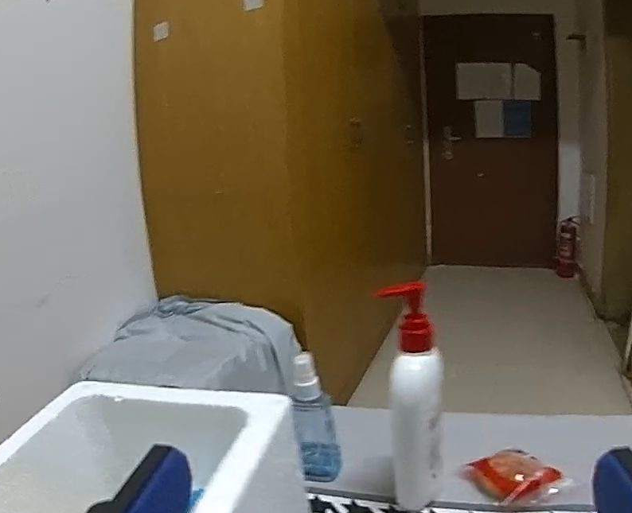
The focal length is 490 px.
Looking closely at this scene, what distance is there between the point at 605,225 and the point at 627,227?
0.140 meters

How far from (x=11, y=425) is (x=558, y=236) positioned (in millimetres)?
3651

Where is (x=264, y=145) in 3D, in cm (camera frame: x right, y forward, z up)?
(-16.3, 147.5, 34.3)

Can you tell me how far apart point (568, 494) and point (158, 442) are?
35.5 centimetres

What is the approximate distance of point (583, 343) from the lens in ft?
7.397

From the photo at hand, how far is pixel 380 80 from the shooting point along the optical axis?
2.459 metres

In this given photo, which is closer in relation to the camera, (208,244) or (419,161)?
(208,244)

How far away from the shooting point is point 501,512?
1.184 ft

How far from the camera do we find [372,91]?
2.324 metres

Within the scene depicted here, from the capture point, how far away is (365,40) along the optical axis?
2.186 metres

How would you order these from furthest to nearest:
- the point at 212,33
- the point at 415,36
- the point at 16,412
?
the point at 415,36, the point at 212,33, the point at 16,412

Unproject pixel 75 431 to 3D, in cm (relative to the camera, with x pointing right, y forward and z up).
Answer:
(-17.8, 30.6, -11.9)

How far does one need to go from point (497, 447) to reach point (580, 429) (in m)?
0.102

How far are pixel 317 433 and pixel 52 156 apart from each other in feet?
4.113

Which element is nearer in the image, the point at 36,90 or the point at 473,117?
the point at 36,90

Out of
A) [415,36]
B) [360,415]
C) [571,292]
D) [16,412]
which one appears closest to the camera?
[360,415]

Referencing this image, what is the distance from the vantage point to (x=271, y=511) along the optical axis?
241mm

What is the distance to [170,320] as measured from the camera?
1.600m

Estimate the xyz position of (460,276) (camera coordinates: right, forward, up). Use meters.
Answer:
(1.099, 3.614, -0.144)

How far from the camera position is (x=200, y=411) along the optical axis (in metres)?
0.298

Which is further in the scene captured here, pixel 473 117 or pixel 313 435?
pixel 473 117

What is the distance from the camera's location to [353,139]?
207.3 centimetres

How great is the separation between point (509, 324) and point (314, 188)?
63.57 inches
